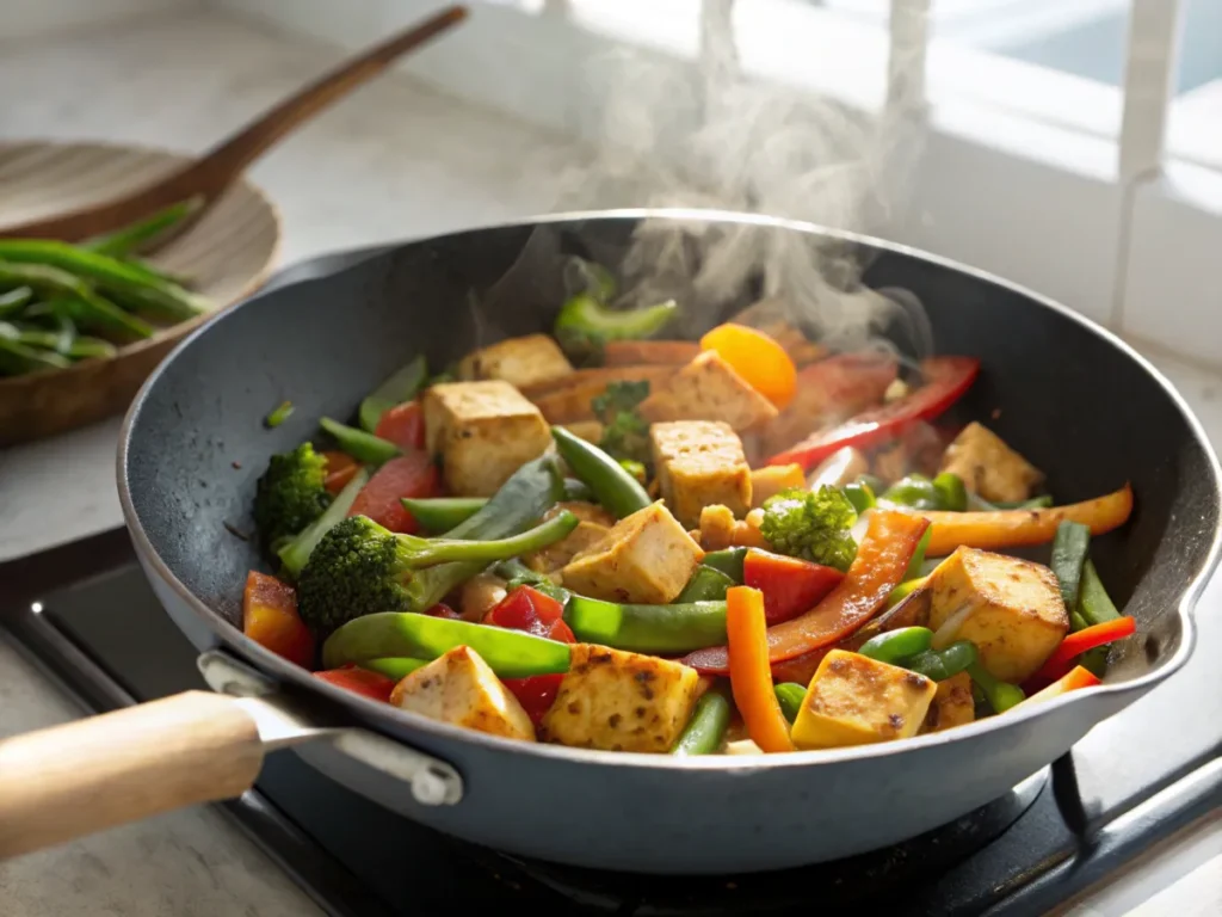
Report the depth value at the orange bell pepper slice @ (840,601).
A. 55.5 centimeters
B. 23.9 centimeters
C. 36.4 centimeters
A.
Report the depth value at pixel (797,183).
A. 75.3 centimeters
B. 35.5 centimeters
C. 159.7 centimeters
A.
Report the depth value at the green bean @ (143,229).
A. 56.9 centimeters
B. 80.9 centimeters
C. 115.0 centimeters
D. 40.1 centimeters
B.
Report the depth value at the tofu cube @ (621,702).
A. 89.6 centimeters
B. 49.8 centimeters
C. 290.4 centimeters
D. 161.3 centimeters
B.
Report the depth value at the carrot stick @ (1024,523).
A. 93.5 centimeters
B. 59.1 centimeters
B.
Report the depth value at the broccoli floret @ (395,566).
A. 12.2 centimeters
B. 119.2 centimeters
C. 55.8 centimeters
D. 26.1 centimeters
C.
